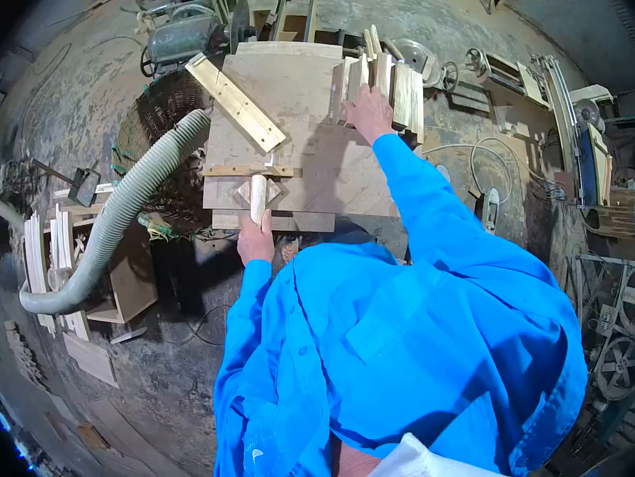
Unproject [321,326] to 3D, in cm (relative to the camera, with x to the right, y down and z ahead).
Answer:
(0.4, 10.6, 28.2)

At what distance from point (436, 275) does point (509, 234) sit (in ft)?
6.799

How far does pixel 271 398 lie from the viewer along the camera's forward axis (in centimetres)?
22.2

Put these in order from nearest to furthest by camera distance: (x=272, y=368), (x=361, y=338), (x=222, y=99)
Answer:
1. (x=361, y=338)
2. (x=272, y=368)
3. (x=222, y=99)

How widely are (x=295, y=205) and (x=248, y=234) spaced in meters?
0.143

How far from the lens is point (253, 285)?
0.517 metres

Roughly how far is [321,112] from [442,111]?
4.625 feet

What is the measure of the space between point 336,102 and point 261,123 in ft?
0.708

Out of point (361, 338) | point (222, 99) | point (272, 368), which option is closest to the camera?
point (361, 338)

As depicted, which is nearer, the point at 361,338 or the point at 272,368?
the point at 361,338

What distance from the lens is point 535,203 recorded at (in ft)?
5.262

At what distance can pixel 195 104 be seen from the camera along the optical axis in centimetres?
107.3

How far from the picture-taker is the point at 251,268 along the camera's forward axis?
21.51 inches

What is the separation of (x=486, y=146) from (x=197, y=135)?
2.023 m

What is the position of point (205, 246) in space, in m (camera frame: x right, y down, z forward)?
(-0.692, 0.046, 1.398)

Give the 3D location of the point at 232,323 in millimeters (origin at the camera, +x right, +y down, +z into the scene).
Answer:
(-173, 170, 453)

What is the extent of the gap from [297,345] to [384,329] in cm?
10.7

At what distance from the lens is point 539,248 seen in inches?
65.11

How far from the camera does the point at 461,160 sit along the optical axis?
1.545m

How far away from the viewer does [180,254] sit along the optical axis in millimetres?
1314

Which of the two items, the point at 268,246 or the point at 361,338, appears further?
the point at 268,246

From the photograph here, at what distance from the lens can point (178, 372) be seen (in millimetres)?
1492
